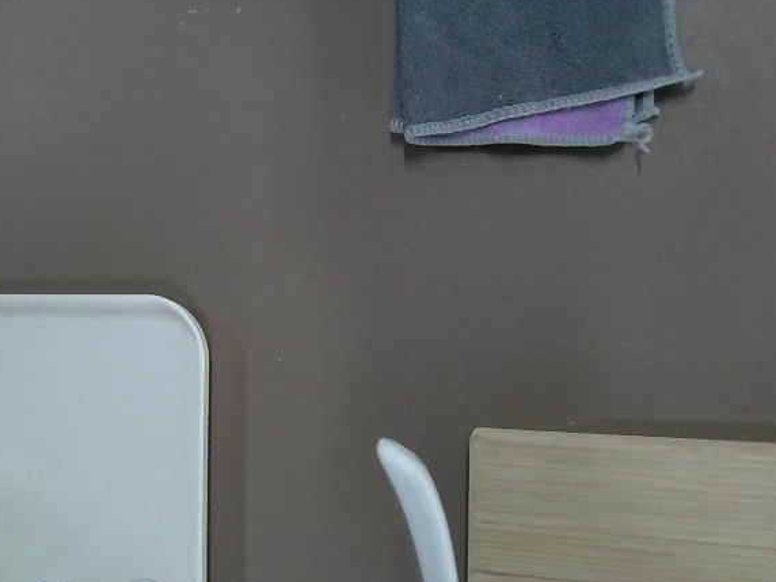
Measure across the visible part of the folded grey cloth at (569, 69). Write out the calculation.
Real size ≈ 13.9 cm
Edge pixels: (395, 65), (702, 73)
Size in the image = √((702 − 395)² + (73 − 65)²) = 307 px
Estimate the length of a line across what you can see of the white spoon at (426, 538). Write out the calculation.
Real size ≈ 1.2 cm
Edge pixels: (413, 543), (449, 531)
Size in the image = √((449 − 413)² + (543 − 531)²) = 38 px
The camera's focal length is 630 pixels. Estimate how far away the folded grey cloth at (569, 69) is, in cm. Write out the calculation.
Depth = focal length × real size ÷ size in the image = 630 × 13.9 ÷ 307 = 28.5 cm
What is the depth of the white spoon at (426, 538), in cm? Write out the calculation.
Depth = focal length × real size ÷ size in the image = 630 × 1.2 ÷ 38 = 19.9 cm
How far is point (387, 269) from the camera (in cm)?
31.8
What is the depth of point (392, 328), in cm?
31.7
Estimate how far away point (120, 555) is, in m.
0.351
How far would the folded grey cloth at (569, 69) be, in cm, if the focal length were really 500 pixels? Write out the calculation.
Depth = focal length × real size ÷ size in the image = 500 × 13.9 ÷ 307 = 22.6 cm
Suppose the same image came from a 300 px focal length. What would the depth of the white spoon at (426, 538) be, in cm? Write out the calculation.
Depth = focal length × real size ÷ size in the image = 300 × 1.2 ÷ 38 = 9.5 cm
